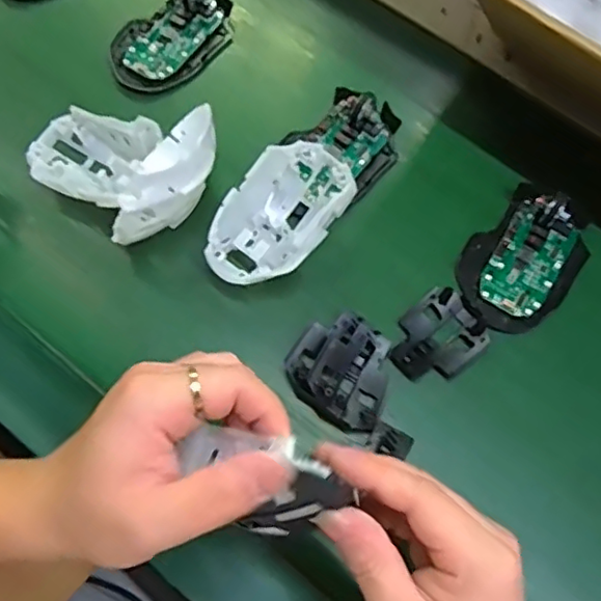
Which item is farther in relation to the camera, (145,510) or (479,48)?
(479,48)

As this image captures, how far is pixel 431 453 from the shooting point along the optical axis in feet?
1.471

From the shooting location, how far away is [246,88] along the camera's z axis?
51.9 cm

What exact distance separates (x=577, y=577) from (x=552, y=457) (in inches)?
3.03

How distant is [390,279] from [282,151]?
118 millimetres

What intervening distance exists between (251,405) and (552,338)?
26.5cm

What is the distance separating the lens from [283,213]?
0.448 m

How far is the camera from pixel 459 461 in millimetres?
442

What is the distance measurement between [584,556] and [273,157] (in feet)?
1.097

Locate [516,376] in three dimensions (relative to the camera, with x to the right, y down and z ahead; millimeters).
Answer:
(155, 55, 443)

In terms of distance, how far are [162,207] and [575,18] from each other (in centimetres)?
30.3

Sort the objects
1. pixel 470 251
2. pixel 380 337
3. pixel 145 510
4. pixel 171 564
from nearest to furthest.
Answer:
pixel 145 510 → pixel 171 564 → pixel 380 337 → pixel 470 251

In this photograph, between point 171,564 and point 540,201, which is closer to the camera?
point 171,564

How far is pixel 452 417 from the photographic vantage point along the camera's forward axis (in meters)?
0.450

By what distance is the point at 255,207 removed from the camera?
434mm

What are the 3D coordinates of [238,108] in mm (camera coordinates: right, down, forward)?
(-51, -156, 514)

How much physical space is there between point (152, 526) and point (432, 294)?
0.832ft

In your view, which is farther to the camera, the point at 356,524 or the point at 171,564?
the point at 171,564

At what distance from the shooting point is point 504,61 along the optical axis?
0.530 metres

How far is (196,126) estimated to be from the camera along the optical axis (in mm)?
410

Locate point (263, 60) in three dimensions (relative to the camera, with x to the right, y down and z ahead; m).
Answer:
(-0.031, -0.199, 0.528)

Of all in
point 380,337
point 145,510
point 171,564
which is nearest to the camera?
point 145,510

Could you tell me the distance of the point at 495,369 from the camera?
448 mm
